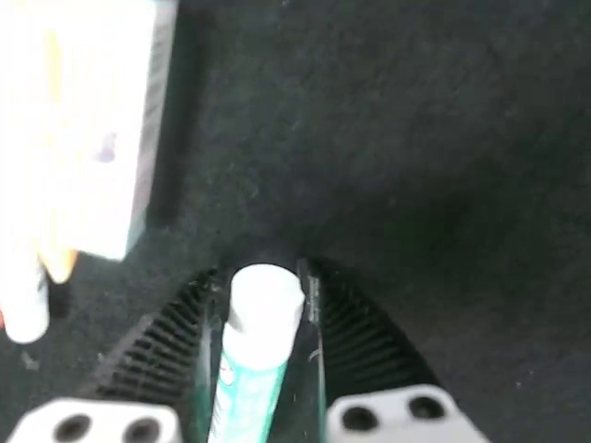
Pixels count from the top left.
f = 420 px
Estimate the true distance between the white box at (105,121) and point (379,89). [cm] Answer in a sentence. Measured in 3D, the distance from the white box at (105,121) to point (379,89) is 6 cm.
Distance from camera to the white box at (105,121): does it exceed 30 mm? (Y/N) Y
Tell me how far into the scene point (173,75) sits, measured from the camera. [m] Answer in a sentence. The camera is separated from point (173,75) by 0.09 m.
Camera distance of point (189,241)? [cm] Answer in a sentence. Looking through the camera, point (189,241) is about 12 cm away.
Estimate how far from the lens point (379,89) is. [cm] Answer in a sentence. The camera is separated from point (379,89) by 9 cm.
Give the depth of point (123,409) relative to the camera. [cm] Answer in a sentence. Point (123,409) is at a depth of 8 cm.
